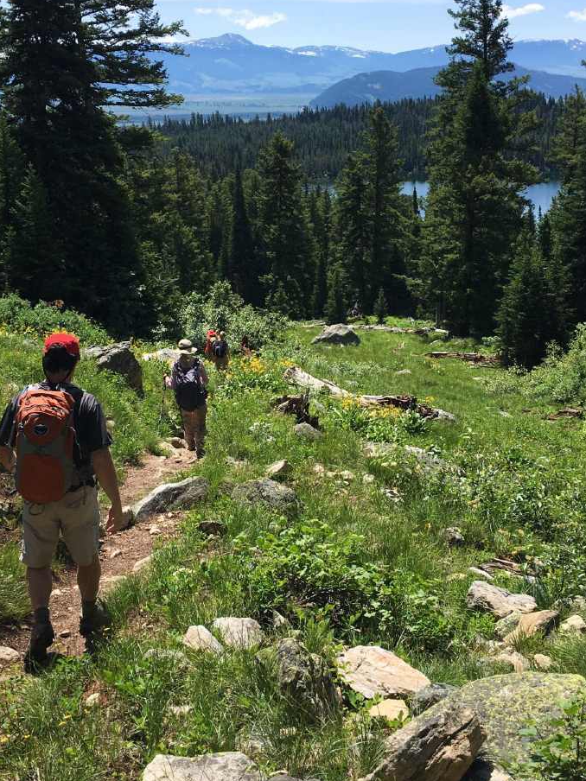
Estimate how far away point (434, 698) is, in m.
4.023
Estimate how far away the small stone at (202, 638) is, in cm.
478.5
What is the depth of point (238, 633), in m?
4.855
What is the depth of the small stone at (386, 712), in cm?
393.6
